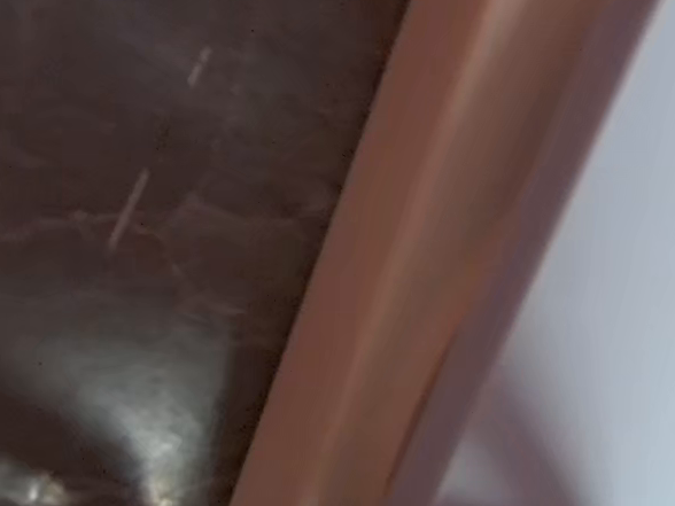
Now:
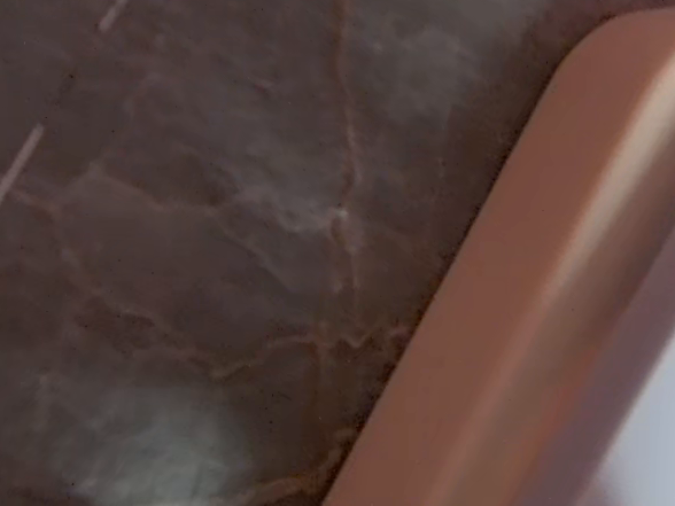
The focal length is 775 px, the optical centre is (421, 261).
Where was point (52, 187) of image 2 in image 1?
[159, 218]
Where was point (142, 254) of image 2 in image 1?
[234, 263]
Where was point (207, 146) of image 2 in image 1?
[280, 169]
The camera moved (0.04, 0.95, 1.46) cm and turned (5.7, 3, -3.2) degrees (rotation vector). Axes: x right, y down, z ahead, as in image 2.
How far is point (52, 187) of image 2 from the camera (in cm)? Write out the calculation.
Match in image 1: (159, 218)
Lens distortion: small
Corrected for the turn = (159, 218) rotated by (-5.7, -3, 3.2) degrees = (114, 279)
Parallax in y = 279 − 187 = 92 px
Pixels from centre = 279 − 261 = 18 px
Depth = (focal length × move down − pixels from centre × move ahead) / parallax = (775 × 0.95 − 18 × 1.46) / 92 = (736.25 − 26.28) / 92 = 709.97 / 92 = 7.7 cm
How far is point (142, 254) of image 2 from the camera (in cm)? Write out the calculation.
Match in image 1: (234, 263)
Lens distortion: small
Corrected for the turn = (234, 263) rotated by (-5.7, -3, 3.2) degrees = (187, 329)
Parallax in y = 329 − 254 = 75 px
Pixels from centre = 329 − 261 = 68 px
Depth = (focal length × move down − pixels from centre × move ahead) / parallax = (775 × 0.95 − 68 × 1.46) / 75 = (736.25 − 99.28) / 75 = 636.97 / 75 = 8.5 cm
